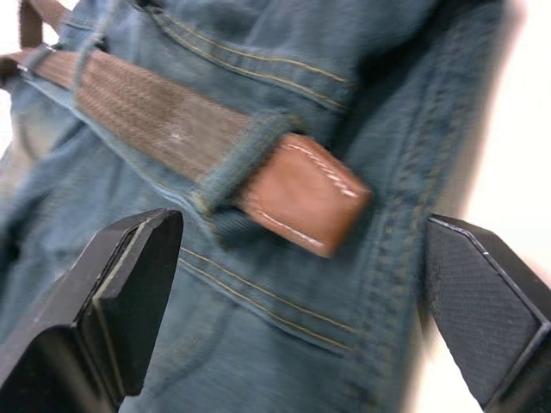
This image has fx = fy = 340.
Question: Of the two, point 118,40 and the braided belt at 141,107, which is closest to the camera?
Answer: The braided belt at 141,107

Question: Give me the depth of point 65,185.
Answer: 16.9 cm

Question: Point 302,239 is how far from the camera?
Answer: 10.1 cm

